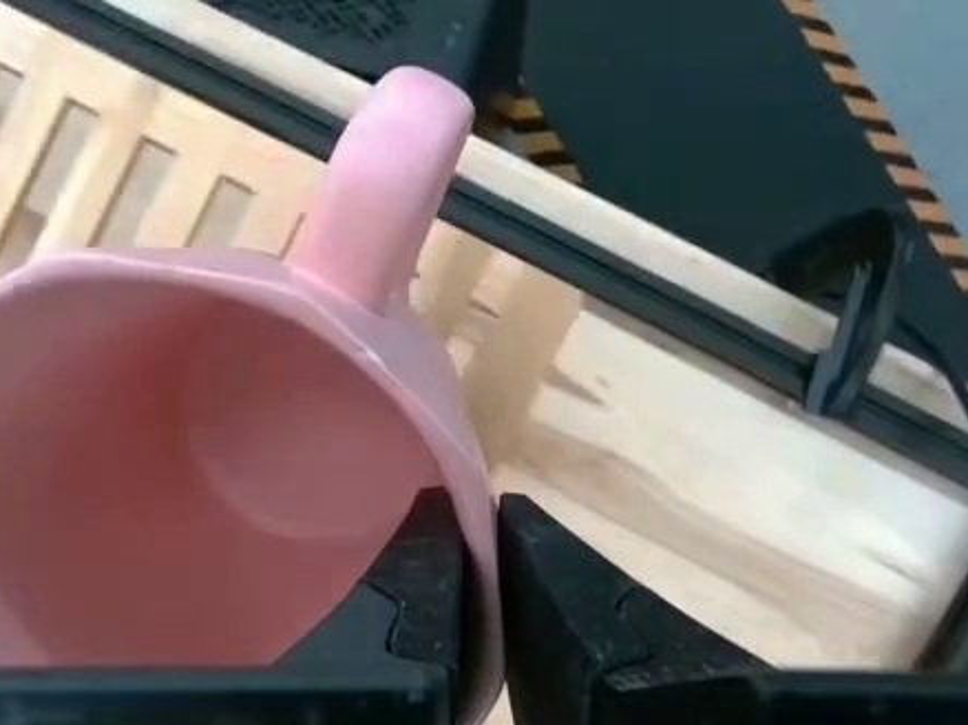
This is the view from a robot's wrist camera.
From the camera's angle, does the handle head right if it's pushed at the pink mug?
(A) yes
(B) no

(B) no

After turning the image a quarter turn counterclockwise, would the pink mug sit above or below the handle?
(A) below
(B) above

(A) below

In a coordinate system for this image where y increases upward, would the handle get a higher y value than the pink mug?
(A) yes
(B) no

(A) yes

